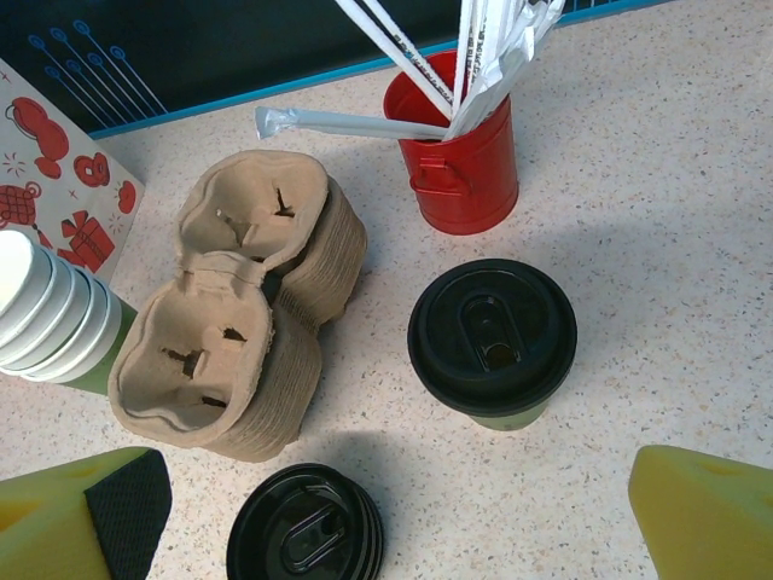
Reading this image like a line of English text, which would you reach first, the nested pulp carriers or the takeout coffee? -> the nested pulp carriers
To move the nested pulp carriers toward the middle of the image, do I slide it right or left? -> right
